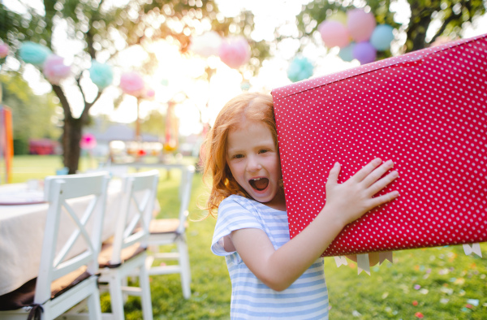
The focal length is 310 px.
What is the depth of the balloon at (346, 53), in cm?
457.4
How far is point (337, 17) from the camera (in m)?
4.20
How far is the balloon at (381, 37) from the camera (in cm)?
400.8
